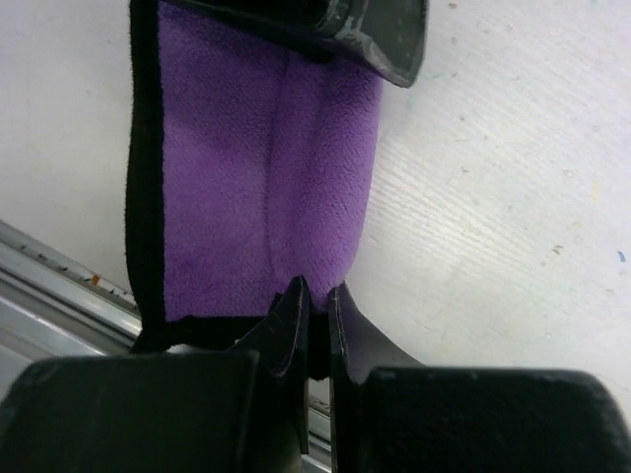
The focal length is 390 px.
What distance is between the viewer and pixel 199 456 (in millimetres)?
29

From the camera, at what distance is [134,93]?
17.0 centimetres

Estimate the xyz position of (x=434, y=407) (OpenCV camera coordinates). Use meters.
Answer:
(0.009, 0.013, 0.031)

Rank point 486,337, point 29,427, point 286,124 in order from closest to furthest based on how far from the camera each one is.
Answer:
point 29,427 < point 286,124 < point 486,337

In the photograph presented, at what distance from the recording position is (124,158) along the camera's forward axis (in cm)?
17.1

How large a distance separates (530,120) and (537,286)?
77 mm

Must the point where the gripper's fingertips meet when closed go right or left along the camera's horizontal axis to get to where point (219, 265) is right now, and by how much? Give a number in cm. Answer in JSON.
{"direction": "left", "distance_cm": 4.2}

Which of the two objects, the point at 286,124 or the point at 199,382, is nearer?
the point at 199,382

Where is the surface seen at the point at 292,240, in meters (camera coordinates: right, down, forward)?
(-0.012, -0.001, 0.144)

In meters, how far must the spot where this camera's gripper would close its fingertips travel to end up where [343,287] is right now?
0.02

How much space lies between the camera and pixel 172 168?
0.541 ft

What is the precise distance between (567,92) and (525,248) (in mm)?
76

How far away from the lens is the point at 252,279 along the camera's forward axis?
16.0cm

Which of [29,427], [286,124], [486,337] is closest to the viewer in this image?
[29,427]

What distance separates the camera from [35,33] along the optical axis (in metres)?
0.17

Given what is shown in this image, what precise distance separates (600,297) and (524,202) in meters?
0.06

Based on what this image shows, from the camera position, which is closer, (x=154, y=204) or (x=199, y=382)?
(x=199, y=382)

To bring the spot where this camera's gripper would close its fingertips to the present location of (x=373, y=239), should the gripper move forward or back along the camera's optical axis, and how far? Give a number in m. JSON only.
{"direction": "forward", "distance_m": 0.026}

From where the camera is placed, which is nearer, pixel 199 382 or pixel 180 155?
pixel 199 382

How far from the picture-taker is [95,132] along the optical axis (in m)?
0.17

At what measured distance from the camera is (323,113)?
0.500 ft

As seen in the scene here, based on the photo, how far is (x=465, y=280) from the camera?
17.8 centimetres

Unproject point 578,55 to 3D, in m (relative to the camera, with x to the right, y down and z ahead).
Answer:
(0.119, -0.088, 0.179)

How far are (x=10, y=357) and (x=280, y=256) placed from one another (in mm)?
130

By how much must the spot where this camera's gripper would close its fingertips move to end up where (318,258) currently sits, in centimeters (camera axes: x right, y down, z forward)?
(0.0, -1.2, -1.5)

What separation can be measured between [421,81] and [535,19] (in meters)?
0.06

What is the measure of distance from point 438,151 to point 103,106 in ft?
0.50
